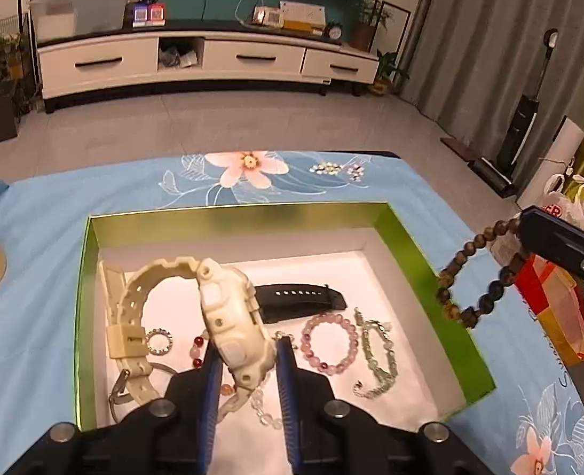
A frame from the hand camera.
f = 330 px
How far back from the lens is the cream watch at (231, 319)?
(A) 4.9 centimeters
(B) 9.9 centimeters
B
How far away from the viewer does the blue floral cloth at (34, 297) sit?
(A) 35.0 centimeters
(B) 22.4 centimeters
B
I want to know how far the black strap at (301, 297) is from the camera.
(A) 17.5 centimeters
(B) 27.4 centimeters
B
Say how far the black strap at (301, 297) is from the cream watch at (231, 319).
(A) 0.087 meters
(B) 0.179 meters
B
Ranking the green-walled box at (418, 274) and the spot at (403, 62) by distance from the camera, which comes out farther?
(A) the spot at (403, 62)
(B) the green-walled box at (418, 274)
A
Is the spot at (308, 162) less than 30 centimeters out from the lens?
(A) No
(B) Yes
A
